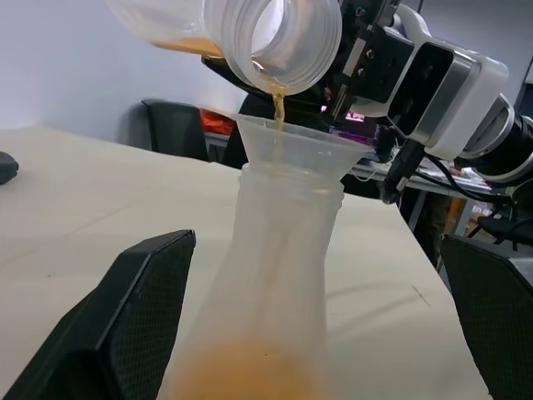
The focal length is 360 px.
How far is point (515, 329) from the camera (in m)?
0.069
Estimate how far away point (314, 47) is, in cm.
15.7
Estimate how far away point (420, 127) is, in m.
0.180
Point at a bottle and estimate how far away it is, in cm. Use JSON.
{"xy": [305, 37], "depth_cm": 15.5}
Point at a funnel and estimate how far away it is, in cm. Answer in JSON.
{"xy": [317, 152], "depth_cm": 13.3}
